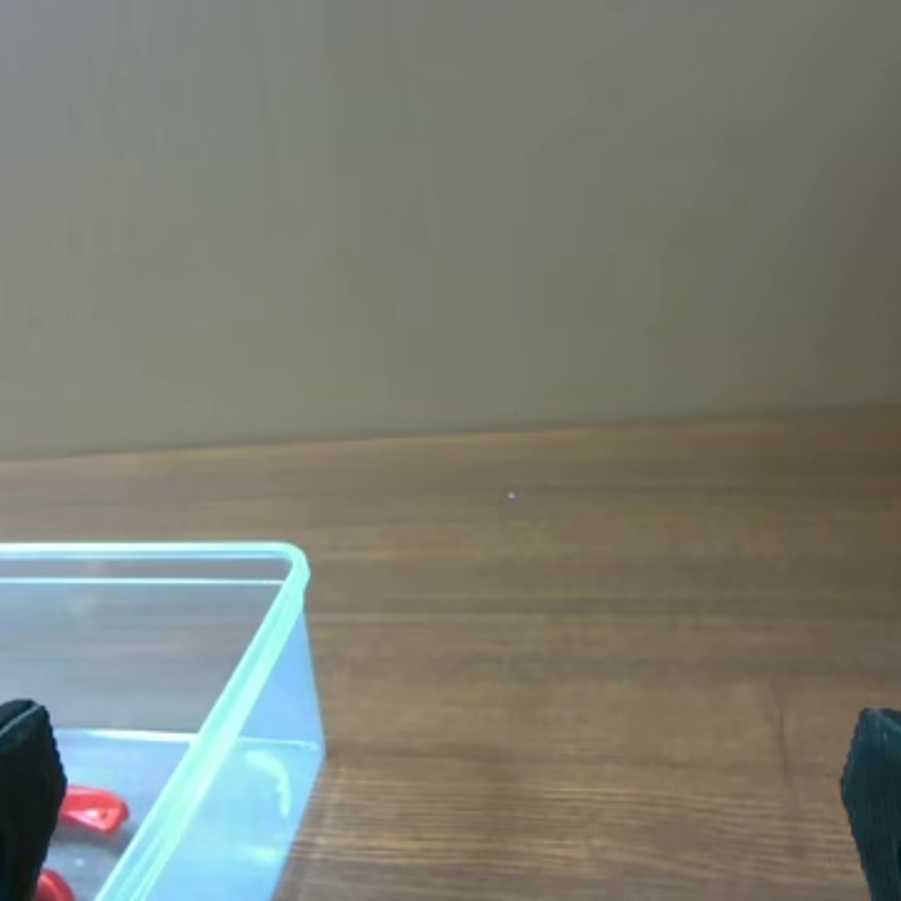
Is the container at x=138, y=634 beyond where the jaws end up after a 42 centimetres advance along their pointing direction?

no

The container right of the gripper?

no

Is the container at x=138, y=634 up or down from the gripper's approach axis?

down

